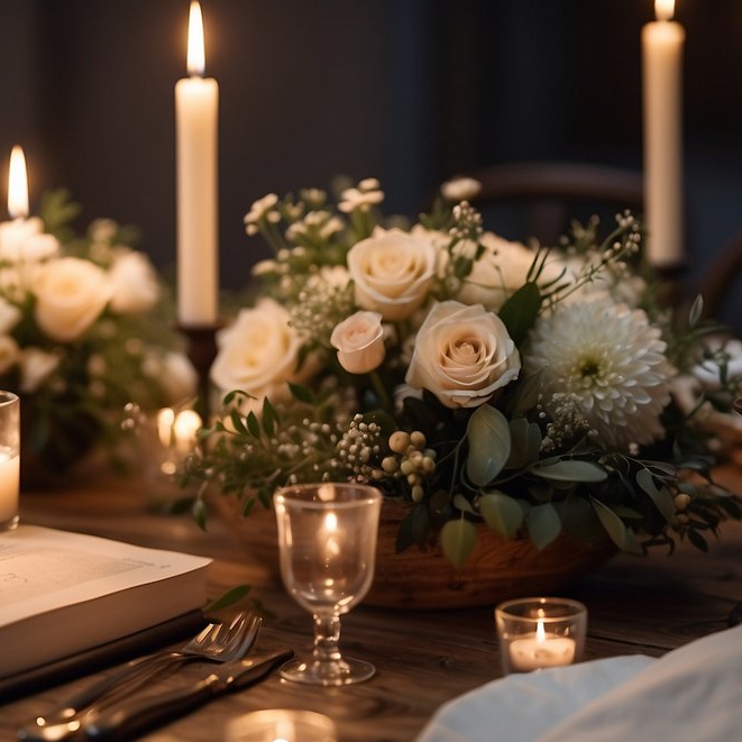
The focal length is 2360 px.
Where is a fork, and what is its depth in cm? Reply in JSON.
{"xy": [137, 676], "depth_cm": 124.0}
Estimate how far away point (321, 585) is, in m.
1.22
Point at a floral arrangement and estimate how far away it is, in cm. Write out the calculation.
Pixel: (466, 379)
Opposite edges: (229, 327), (706, 432)
Size in pixels = √((706 - 229)² + (432 - 327)²) = 488 px
Physical size ≈ 28.3 cm
Depth = focal length · physical size / size in pixels = 2360 · 28.3 / 488 = 136.9 cm
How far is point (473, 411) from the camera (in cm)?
134.7
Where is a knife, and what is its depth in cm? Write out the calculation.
Pixel: (177, 701)
Opposite edges: (84, 739), (291, 652)
Size in pixels = √((291 - 84)² + (739 - 652)²) = 225 px
Physical size ≈ 11.3 cm
Depth = focal length · physical size / size in pixels = 2360 · 11.3 / 225 = 118.5 cm
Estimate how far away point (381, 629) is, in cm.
134.7
